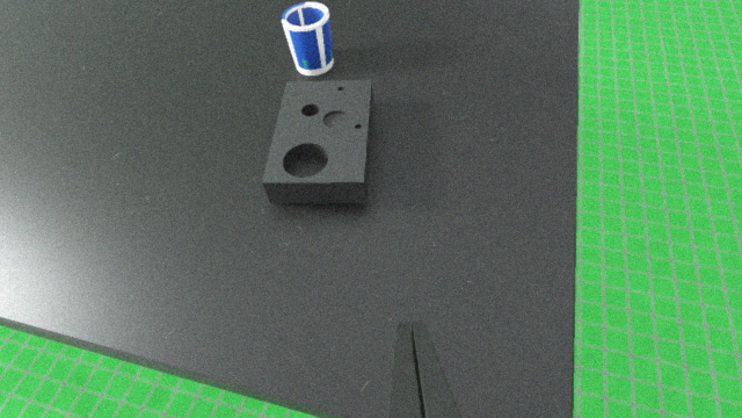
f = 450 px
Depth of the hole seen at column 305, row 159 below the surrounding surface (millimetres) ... 16 millimetres
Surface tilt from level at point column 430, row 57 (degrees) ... 0°
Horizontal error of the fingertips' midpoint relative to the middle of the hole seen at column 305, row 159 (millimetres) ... 234 millimetres
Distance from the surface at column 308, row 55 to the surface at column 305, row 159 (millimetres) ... 136 millimetres
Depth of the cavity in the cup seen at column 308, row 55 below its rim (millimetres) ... 54 millimetres
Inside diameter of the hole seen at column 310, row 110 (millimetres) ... 17 millimetres
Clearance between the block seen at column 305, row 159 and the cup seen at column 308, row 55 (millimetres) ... 44 millimetres
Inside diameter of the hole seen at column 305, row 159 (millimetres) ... 40 millimetres
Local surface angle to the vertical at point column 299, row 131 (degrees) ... 90°
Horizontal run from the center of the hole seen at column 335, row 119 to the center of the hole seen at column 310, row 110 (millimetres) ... 28 millimetres
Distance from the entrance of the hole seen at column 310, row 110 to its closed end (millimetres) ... 12 millimetres
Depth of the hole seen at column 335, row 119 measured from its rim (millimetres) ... 3 millimetres
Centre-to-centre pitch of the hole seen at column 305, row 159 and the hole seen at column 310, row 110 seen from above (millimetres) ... 63 millimetres
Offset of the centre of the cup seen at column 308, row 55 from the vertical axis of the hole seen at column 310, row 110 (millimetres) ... 111 millimetres
